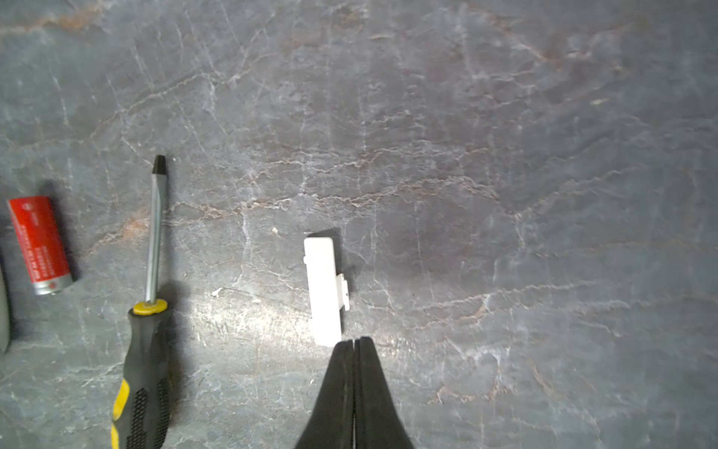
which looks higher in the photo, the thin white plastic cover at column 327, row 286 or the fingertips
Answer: The thin white plastic cover at column 327, row 286.
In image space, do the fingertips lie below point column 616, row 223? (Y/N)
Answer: Y.
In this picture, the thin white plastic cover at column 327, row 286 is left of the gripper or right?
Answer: left
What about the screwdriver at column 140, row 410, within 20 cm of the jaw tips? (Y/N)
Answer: Y.
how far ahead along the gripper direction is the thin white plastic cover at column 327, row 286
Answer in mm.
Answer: 42
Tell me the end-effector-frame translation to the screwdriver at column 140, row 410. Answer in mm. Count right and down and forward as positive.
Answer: (-109, 51, 10)
